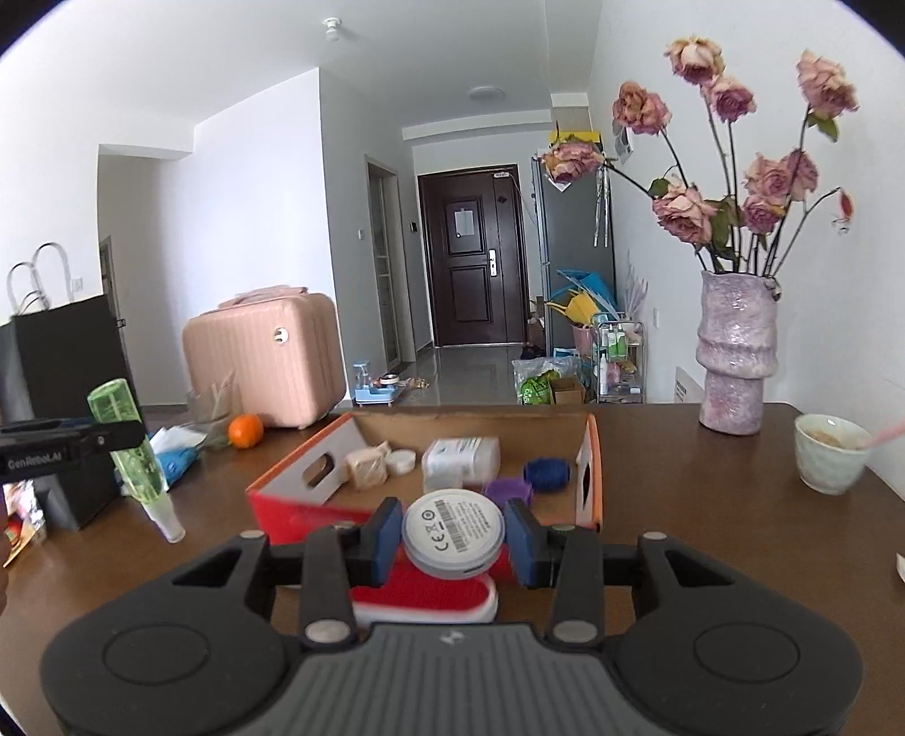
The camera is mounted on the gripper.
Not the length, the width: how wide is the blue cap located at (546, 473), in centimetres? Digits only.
5.3
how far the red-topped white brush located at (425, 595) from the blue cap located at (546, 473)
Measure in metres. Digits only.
0.219
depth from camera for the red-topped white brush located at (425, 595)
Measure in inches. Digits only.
11.4
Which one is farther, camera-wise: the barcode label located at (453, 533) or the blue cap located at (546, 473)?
blue cap
